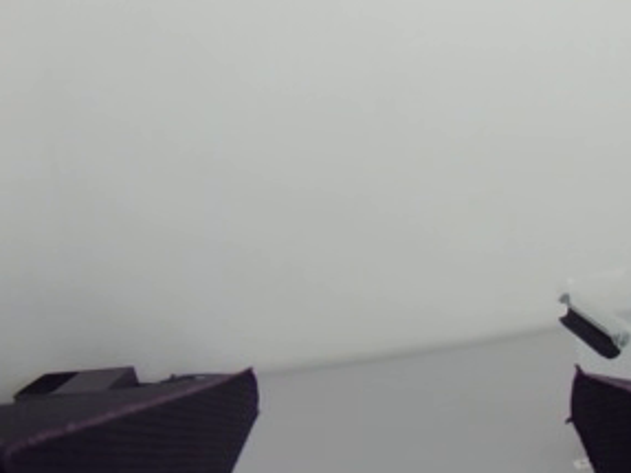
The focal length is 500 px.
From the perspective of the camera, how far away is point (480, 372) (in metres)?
0.669

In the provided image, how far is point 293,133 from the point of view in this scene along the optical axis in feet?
2.569

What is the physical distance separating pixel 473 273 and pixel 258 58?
495 millimetres

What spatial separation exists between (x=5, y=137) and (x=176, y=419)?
41.25 inches

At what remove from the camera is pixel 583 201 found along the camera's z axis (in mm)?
721

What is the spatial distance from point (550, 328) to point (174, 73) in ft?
2.530

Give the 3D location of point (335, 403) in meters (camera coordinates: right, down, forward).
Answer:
(0.023, 0.237, 0.681)

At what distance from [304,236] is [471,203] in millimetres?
272

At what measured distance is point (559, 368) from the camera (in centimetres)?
61.4

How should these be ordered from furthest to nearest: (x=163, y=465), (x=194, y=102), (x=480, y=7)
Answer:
(x=194, y=102)
(x=480, y=7)
(x=163, y=465)

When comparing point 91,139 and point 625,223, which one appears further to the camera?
point 91,139

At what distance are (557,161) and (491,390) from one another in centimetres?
37.8

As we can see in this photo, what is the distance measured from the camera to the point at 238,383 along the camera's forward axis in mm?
98

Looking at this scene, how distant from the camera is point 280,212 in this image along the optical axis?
806 mm

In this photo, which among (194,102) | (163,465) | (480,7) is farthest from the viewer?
(194,102)

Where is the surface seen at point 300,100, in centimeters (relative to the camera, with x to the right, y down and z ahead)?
(-2.9, -21.6, 77.4)

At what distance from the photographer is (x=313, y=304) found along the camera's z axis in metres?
0.820

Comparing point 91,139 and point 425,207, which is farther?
point 91,139

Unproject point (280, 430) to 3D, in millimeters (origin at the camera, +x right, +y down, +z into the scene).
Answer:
(-54, 256, 632)

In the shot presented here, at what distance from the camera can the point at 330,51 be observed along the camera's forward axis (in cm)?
75.4

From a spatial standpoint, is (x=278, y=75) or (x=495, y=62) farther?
(x=278, y=75)

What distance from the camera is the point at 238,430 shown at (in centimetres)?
9.6

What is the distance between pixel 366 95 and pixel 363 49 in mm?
75
